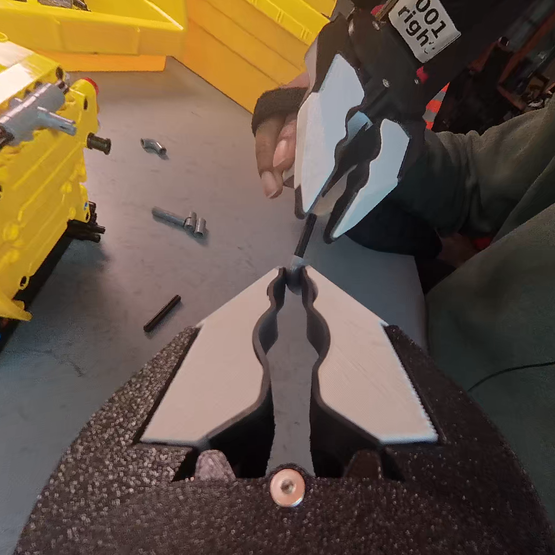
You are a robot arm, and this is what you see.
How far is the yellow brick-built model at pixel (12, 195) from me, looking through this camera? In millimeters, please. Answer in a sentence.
The yellow brick-built model at pixel (12, 195) lies at roughly 102 mm from the camera.
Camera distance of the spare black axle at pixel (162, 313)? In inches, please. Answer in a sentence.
Relative to the camera, the spare black axle at pixel (162, 313) sits at a depth of 7.3 in.
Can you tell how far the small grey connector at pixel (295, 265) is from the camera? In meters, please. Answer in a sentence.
The small grey connector at pixel (295, 265) lies at roughly 0.143 m from the camera.
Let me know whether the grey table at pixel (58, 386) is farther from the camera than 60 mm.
yep
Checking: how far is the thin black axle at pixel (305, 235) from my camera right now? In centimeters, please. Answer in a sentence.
The depth of the thin black axle at pixel (305, 235) is 14.9 cm.
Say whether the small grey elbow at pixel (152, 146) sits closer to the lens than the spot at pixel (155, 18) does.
yep
